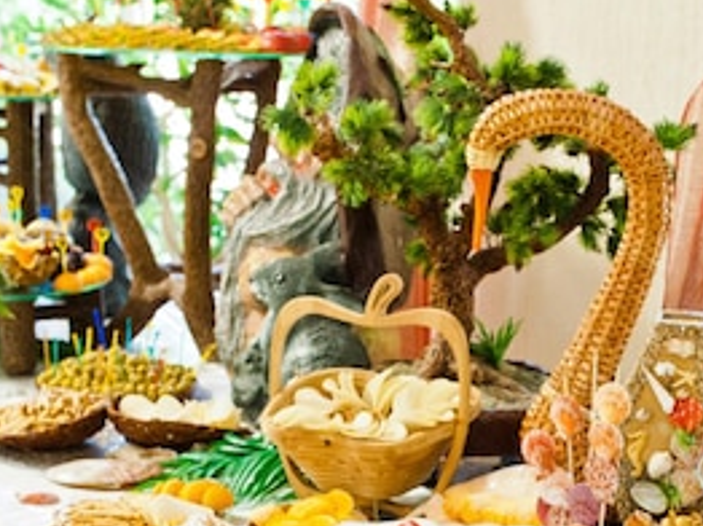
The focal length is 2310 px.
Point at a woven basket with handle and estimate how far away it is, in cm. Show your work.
Location: (368, 454)
Opposite edges: (371, 288), (371, 511)
Size in the image = 511 - 288 = 223 px
True size ≈ 27.7 cm
Depth = focal length * true size / size in the image = 2310 * 27.7 / 223 = 286.9 cm
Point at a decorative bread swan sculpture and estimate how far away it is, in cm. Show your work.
Location: (634, 240)
Opposite edges: (564, 89), (588, 406)
Size in the image = sqrt((588 - 564)^2 + (406 - 89)^2) = 318 px
True size ≈ 39.2 cm
Depth = focal length * true size / size in the image = 2310 * 39.2 / 318 = 284.8 cm
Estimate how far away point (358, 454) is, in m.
2.833
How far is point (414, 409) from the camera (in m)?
2.906
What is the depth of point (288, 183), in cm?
329.3
